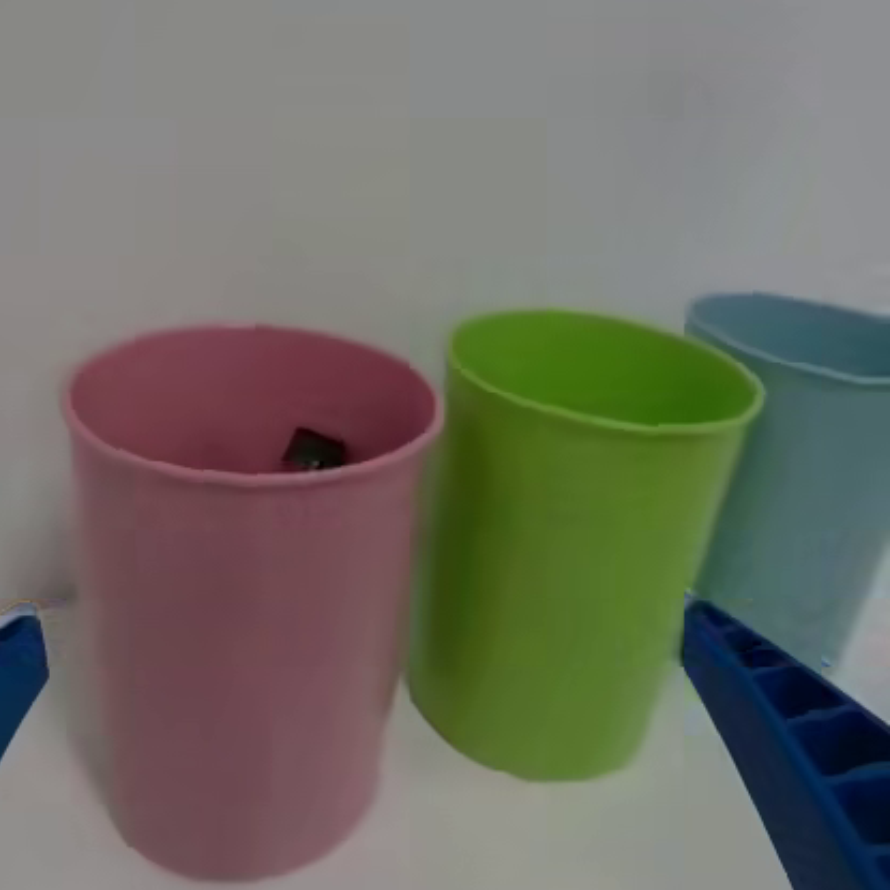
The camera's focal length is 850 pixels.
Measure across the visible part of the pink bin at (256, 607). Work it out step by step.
True span ≈ 26.7 cm
Opposite edges: (250, 327), (250, 880)
Span in pixels = 880 − 327 = 553 px
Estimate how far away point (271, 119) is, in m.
0.475
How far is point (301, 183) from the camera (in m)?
0.494
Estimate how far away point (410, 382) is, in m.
0.404
